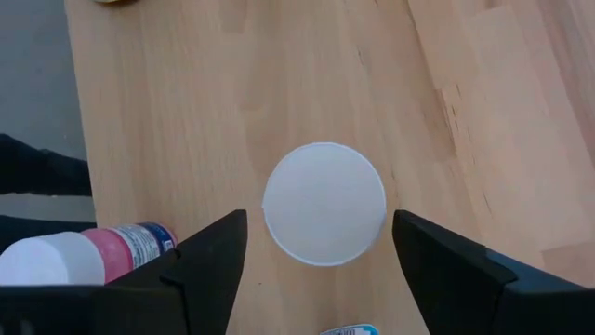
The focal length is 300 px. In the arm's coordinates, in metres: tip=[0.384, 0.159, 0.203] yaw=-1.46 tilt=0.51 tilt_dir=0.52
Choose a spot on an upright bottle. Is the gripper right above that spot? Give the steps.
Upright bottle: pixel (324, 204)
Going straight down, the gripper lands at: (325, 221)
Offset right in the picture ≈ 0.001 m
Offset up in the picture ≈ 0.006 m
Picture right, in the arm's axes = (cos(yaw), sin(yaw)) = (cos(-1.46), sin(-1.46)) = (0.111, -0.994)
Picture up, in the arm's axes = (-sin(yaw), cos(yaw)) = (0.994, 0.111)
Move = offset right × picture right + offset up × picture up = 0.001 × (0.111, -0.994) + 0.006 × (0.994, 0.111) = (0.006, 0.000) m
New position = tip + move = (0.384, 0.159) + (0.006, 0.000) = (0.390, 0.159) m
Length of the move = √(0.006² + 0.000²) = 0.006 m
Lined up (within 0.02 m)? 0.006 < 0.02, so yes
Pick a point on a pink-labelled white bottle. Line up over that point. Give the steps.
Pink-labelled white bottle: pixel (85, 253)
Going straight down, the gripper lands at: (325, 221)
Offset right in the picture ≈ -0.096 m
Offset up in the picture ≈ -0.014 m
Picture right, in the arm's axes = (cos(yaw), sin(yaw)) = (cos(-1.46), sin(-1.46)) = (0.111, -0.994)
Picture up, in the arm's axes = (-sin(yaw), cos(yaw)) = (0.994, 0.111)
Move = offset right × picture right + offset up × picture up = -0.096 × (0.111, -0.994) + (-0.014) × (0.994, 0.111) = (-0.025, 0.094) m
New position = tip + move = (0.384, 0.159) + (-0.025, 0.094) = (0.359, 0.253) m
Length of the move = √((-0.025)² + 0.094²) = 0.097 m
Lined up to begin with (within 0.02 m)? 0.097 ≥ 0.02, so no
